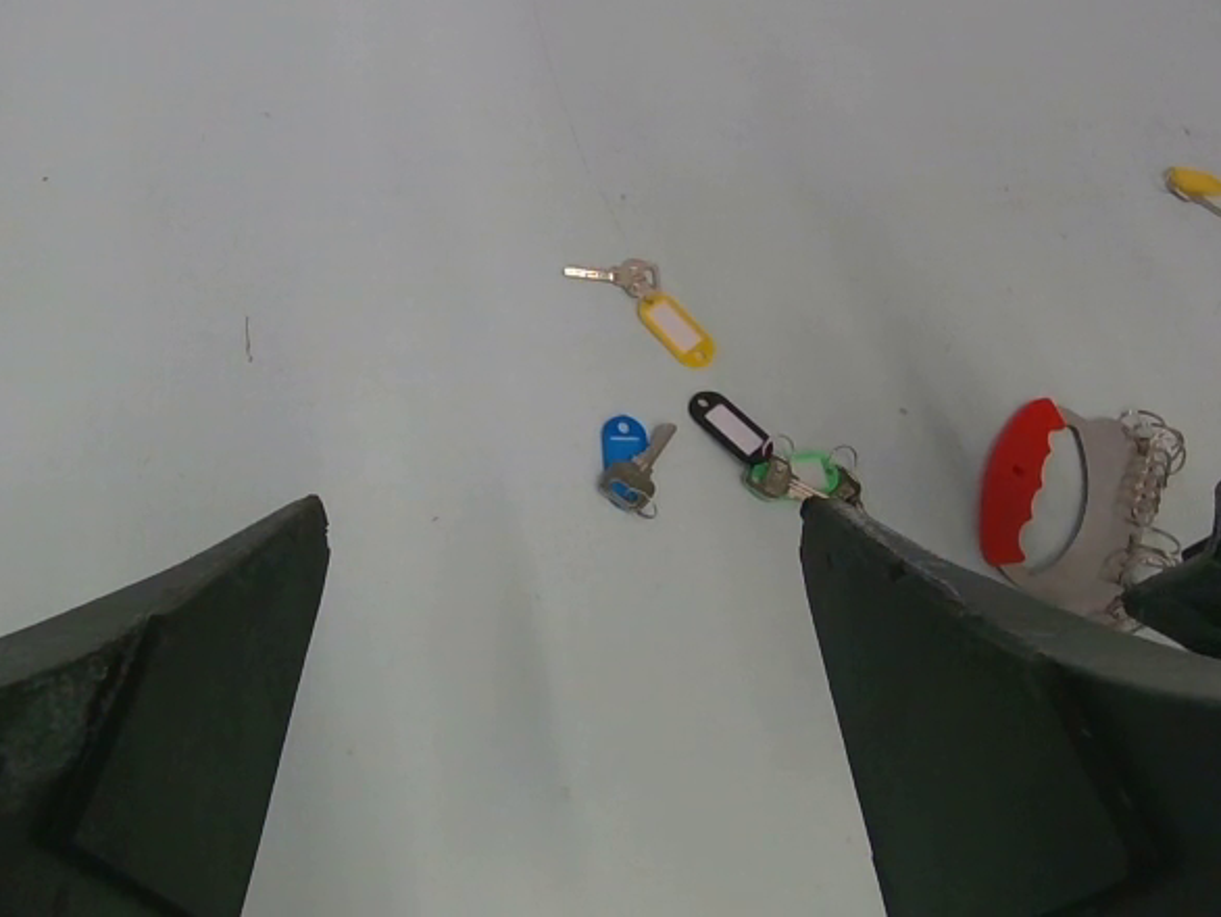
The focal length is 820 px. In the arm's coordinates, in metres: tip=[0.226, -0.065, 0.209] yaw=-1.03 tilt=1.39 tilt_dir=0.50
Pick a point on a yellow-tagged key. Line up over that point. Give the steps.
Yellow-tagged key: pixel (661, 313)
Going straight down, the gripper lands at: (469, 708)
Gap right in the picture ≈ 0.090 m
Gap up in the picture ≈ 0.200 m
Picture right, in the arm's axes = (cos(yaw), sin(yaw)) = (cos(-1.03), sin(-1.03)) = (0.515, -0.857)
Picture up, in the arm's axes = (-sin(yaw), cos(yaw)) = (0.857, 0.515)
Move = gap right * picture right + gap up * picture up = 0.090 * (0.515, -0.857) + 0.200 * (0.857, 0.515) = (0.218, 0.026) m
Goal = tip + move = (0.226, -0.065) + (0.218, 0.026) = (0.444, -0.039) m
Distance to move = sqrt(0.218^2 + 0.026^2) = 0.220 m
Lined up before the move (within 0.02 m)? 0.220 >= 0.02, so no
